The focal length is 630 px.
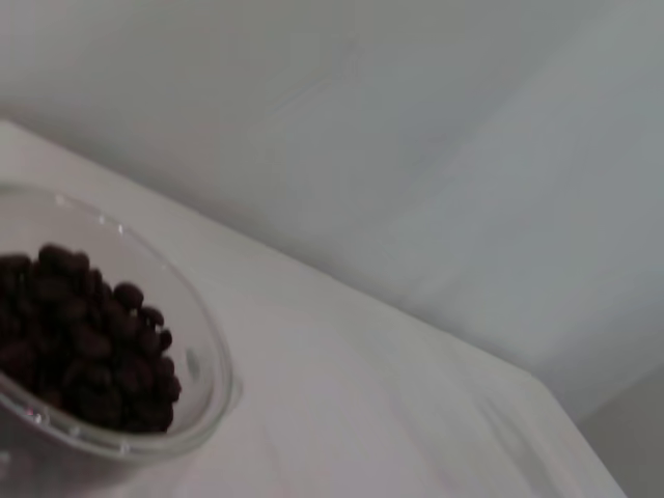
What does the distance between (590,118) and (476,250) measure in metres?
0.162

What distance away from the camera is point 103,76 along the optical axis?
35.8 centimetres

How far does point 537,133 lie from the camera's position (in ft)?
1.825

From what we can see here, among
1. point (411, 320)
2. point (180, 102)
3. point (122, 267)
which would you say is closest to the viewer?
point (122, 267)

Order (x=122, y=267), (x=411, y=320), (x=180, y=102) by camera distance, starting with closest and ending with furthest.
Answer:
(x=122, y=267)
(x=180, y=102)
(x=411, y=320)

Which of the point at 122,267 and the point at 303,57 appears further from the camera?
the point at 303,57

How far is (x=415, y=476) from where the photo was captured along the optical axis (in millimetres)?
415

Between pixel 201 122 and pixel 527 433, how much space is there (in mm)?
489

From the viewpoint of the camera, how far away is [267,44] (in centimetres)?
38.5

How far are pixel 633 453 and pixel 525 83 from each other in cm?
72.5

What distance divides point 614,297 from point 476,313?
9.04 inches

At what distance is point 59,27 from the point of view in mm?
329

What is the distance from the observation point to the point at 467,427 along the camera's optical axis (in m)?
0.553

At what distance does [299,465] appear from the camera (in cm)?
32.6

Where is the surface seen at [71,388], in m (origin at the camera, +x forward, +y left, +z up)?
(0.164, 0.065, -0.035)

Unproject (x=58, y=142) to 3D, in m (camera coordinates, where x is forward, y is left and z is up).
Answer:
(0.376, 0.157, 0.064)

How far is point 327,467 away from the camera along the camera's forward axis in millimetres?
344

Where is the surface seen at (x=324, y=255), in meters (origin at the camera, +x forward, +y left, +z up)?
(0.557, 0.001, -0.003)

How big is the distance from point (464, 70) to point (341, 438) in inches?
10.98

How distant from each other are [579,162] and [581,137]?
0.104ft

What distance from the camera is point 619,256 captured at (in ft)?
2.519

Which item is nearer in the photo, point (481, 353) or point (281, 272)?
point (281, 272)

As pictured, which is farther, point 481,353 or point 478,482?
point 481,353
